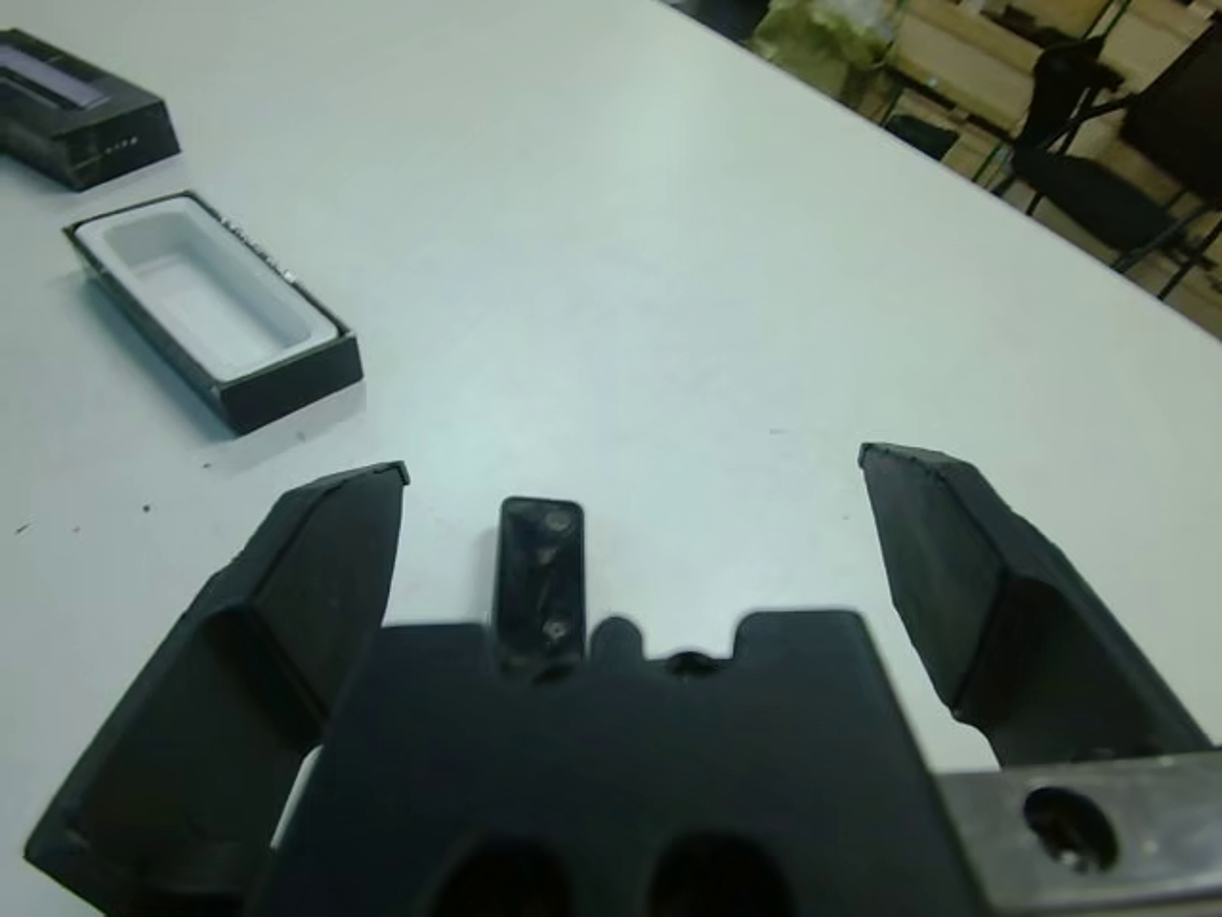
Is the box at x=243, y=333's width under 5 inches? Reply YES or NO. YES
